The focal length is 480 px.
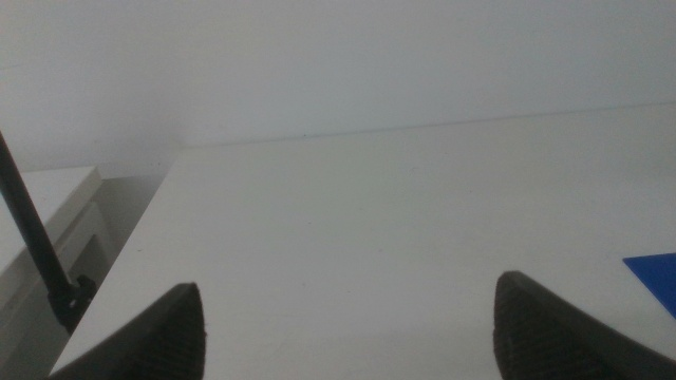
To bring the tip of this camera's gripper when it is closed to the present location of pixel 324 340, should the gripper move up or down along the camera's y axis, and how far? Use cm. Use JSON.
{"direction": "down", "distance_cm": 7.0}

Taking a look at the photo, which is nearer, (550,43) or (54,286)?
(54,286)

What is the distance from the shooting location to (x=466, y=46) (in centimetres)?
57.9

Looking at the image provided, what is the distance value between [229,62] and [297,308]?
1.140 ft

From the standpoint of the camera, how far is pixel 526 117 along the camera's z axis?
0.626 metres

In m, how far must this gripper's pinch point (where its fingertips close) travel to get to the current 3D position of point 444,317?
0.229

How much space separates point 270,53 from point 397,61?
154 mm

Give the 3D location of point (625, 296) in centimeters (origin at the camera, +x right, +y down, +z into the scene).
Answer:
(19.8, 7.3, 33.0)

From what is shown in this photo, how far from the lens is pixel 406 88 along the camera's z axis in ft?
1.973

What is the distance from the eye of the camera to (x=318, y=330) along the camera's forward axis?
33.1 cm

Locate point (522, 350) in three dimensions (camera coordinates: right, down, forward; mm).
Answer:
(40, 35, 104)

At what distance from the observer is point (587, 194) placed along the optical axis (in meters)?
0.448

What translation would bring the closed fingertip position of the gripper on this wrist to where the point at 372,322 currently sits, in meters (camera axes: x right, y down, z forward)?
(0.020, 0.061, 0.213)

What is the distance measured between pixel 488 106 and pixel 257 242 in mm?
358

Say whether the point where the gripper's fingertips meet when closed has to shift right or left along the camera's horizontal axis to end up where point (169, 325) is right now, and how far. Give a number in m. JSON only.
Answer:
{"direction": "left", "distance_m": 0.038}

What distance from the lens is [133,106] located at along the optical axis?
1.980 ft

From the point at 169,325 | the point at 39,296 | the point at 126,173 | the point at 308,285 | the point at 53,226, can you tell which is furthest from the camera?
the point at 126,173

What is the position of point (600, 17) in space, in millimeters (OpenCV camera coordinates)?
(310, -204, 566)

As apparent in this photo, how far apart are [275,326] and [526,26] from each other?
457 millimetres

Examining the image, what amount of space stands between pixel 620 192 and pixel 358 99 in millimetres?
308

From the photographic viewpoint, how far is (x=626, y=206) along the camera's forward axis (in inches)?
16.71

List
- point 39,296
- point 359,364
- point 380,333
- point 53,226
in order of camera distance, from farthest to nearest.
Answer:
point 53,226 > point 39,296 > point 380,333 > point 359,364

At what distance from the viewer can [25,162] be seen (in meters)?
0.634

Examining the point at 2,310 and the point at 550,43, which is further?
the point at 550,43

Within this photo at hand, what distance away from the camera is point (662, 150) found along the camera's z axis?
511 mm

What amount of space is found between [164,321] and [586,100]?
2.110 ft

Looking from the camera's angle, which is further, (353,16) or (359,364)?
(353,16)
